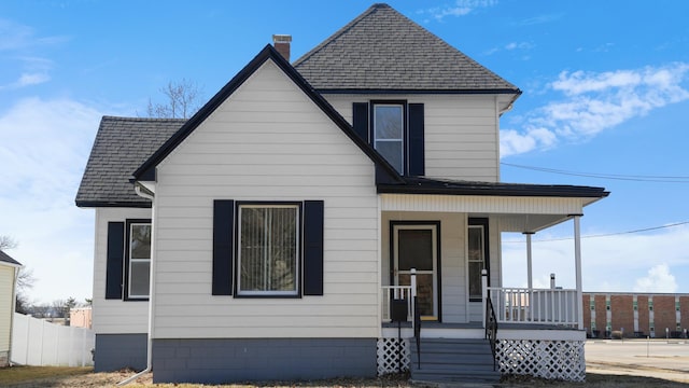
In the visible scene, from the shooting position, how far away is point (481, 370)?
11.9 metres

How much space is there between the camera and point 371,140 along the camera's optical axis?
15.2 metres

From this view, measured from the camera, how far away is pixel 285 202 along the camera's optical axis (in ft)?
40.4

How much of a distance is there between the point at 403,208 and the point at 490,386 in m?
3.56

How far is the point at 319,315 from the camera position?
12133 mm

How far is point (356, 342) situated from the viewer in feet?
40.0

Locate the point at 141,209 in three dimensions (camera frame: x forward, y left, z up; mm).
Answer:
(15312, 4613, -355)

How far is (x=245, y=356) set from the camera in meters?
12.1

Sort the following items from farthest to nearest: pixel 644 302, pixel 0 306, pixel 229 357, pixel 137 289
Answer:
pixel 644 302 → pixel 0 306 → pixel 137 289 → pixel 229 357

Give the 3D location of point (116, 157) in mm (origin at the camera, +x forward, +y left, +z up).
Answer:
(16734, 5656, 896)

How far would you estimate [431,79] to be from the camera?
51.1ft

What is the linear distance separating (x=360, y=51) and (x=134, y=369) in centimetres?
921

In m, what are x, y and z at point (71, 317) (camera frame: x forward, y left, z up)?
(30.33, 12.29, -5.55)

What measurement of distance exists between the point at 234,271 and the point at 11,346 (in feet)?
45.5

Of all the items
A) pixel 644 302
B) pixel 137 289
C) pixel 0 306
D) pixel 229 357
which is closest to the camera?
pixel 229 357

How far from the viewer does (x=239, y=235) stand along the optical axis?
1230 cm

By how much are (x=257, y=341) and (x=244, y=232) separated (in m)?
1.98

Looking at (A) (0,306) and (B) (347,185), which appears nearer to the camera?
(B) (347,185)

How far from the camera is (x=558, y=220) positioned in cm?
1452

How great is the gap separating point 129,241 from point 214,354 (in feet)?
14.7

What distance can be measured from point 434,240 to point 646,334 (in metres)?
60.2

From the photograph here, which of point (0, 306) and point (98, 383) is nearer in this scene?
point (98, 383)

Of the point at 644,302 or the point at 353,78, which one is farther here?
the point at 644,302
